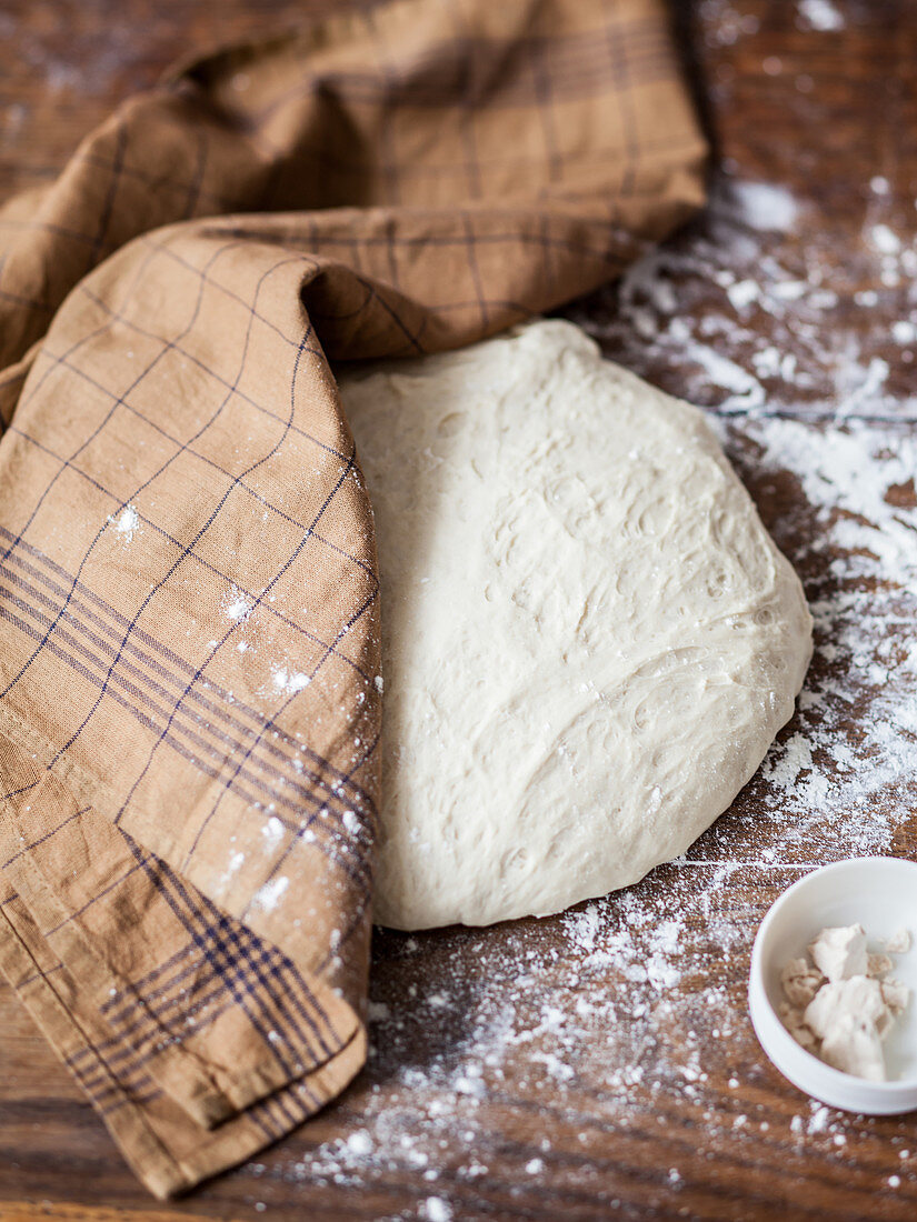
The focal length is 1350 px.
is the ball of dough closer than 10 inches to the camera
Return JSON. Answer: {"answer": false}
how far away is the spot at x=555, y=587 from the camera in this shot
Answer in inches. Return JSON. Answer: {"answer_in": 17.2}
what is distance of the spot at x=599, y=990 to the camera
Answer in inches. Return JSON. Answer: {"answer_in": 16.6}
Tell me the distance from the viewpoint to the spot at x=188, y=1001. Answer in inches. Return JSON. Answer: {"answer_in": 15.9}
